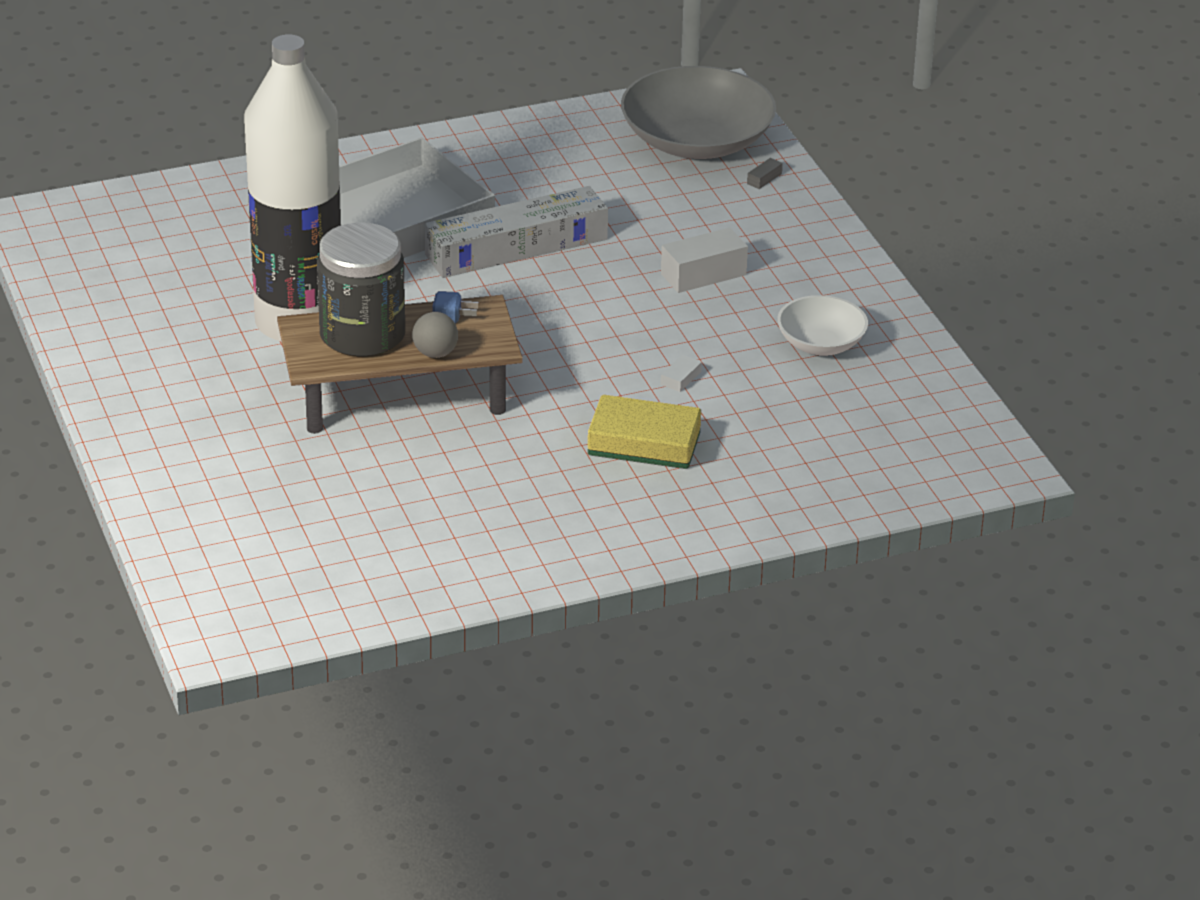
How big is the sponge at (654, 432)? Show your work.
Actual size ≈ 10.0 cm
Edge pixels: (591, 423), (697, 439)
Apparent size = √((697 - 591)² + (439 - 423)²) = 107 px
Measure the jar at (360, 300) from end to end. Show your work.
Actual size ≈ 12.4 cm
Edge pixels: (359, 223), (362, 356)
Apparent size = √((362 - 359)² + (356 - 223)²) = 133 px
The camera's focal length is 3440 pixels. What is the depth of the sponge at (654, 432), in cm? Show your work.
Distance = focal length · actual size / apparent size = 3440 · 10.0 / 107 = 321.5 cm
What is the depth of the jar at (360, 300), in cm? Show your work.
Distance = focal length · actual size / apparent size = 3440 · 12.4 / 133 = 320.7 cm
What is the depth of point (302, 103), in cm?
321.3
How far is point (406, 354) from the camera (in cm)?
322.6
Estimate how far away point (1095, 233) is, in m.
5.247
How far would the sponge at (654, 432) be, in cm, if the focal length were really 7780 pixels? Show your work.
Distance = focal length · actual size / apparent size = 7780 · 10.0 / 107 = 727.1 cm
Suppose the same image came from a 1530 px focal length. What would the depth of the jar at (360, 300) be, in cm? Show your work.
Distance = focal length · actual size / apparent size = 1530 · 12.4 / 133 = 142.6 cm
